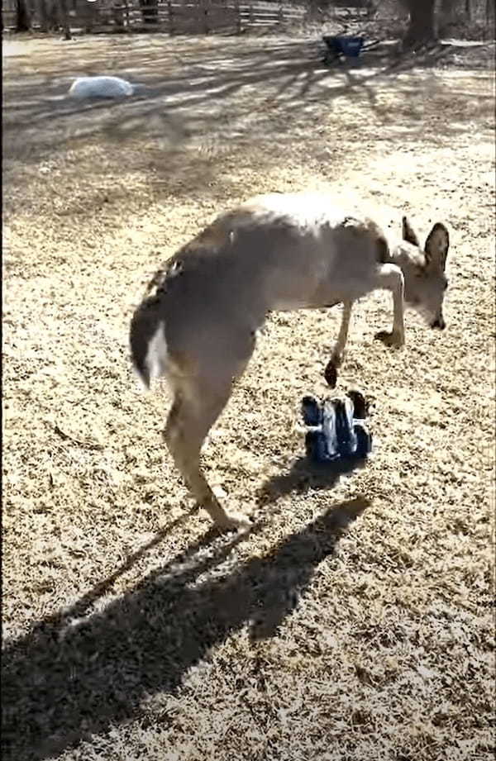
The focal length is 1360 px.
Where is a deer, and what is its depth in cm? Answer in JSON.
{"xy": [258, 284], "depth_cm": 446.8}
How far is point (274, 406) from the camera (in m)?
5.759
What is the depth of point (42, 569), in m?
4.708
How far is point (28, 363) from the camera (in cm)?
620.7
